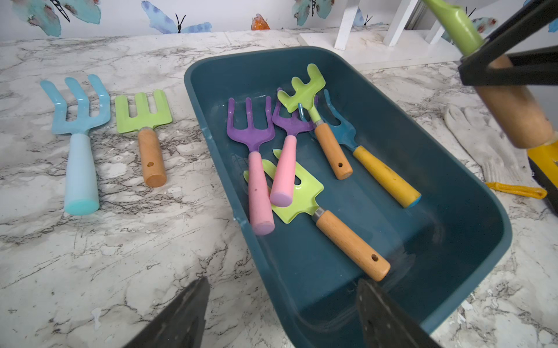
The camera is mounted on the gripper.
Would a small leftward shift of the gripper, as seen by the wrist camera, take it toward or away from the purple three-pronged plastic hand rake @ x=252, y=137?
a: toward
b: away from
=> a: toward
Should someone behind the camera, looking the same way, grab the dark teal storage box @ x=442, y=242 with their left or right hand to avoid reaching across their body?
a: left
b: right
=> b: right
